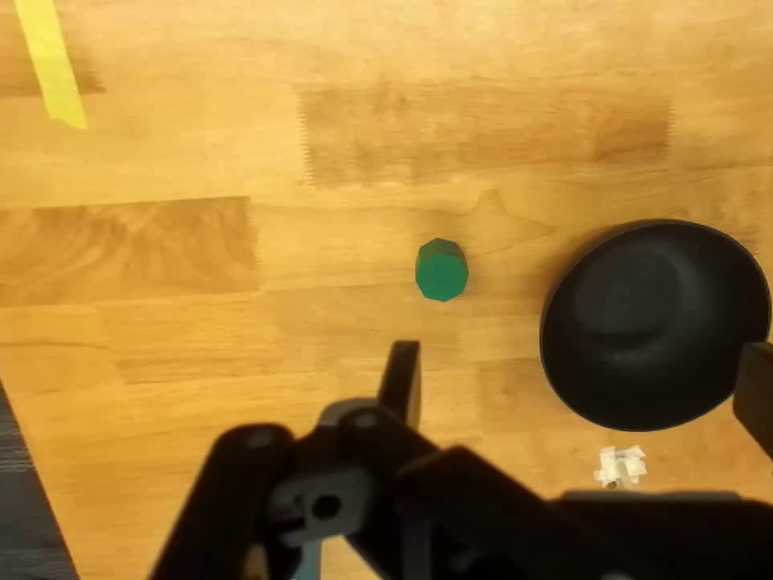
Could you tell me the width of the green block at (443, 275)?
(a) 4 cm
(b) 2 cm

(a) 4 cm

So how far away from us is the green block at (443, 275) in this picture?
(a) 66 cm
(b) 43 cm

(b) 43 cm

